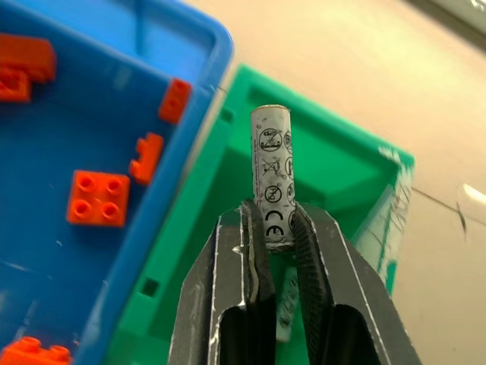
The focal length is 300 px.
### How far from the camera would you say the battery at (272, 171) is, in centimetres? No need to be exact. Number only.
10

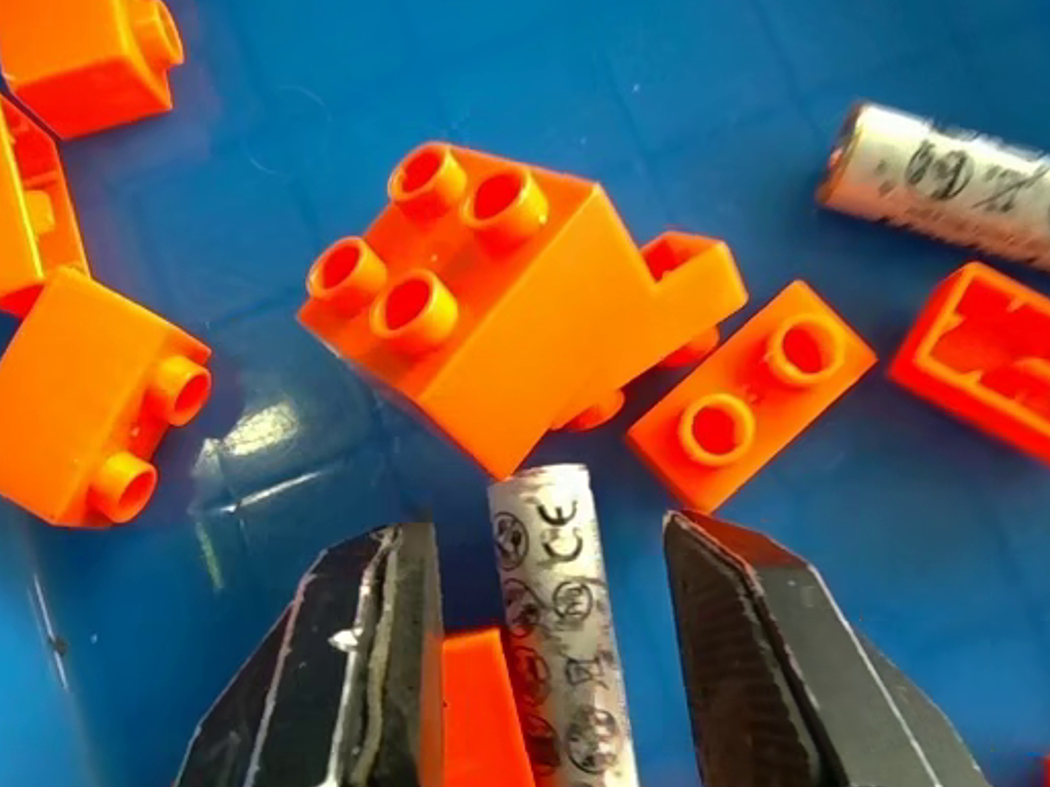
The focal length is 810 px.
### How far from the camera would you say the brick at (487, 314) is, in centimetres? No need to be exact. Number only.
9

